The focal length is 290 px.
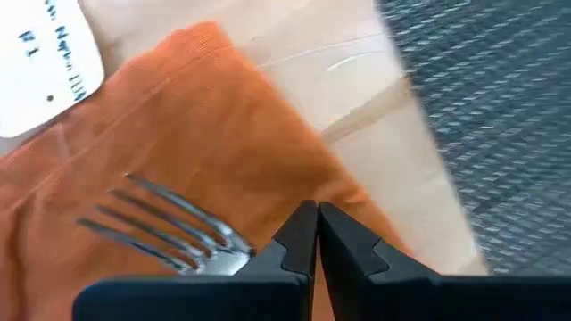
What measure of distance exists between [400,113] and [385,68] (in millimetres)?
20

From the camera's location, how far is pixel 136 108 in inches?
4.19

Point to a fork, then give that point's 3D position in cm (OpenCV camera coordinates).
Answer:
[229,259], at (-2.3, 3.8, 11.4)

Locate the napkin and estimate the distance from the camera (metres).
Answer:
[178,142], 0.110 metres

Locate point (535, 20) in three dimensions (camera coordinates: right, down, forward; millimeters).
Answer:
(103, -60, 119)

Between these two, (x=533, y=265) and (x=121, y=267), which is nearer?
(x=121, y=267)

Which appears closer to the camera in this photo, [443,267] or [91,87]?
[91,87]

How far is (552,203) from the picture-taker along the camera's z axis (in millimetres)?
131

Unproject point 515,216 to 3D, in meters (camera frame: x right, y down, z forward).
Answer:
(0.104, 0.024, 0.130)

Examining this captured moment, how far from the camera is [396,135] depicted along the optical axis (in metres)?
0.122

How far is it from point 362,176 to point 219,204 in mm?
60

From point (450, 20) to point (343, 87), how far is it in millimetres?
53

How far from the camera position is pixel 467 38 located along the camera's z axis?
0.119m

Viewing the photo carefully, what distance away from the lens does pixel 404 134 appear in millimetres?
122

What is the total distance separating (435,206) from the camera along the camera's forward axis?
12.7 cm

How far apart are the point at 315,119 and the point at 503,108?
83 millimetres

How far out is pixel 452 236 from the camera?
5.09 inches

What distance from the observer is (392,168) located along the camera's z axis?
12.3 cm
